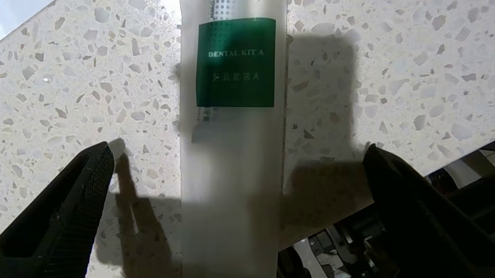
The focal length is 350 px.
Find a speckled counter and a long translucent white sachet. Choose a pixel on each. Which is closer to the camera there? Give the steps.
Speckled counter: at (29, 111), depth ≈ 13.8 cm
Long translucent white sachet: at (235, 63), depth ≈ 11.3 cm
Comparison: 11.3 < 13.8
Closer to the camera: long translucent white sachet
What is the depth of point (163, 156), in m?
0.137
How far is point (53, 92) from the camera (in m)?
0.136
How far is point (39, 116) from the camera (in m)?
0.138
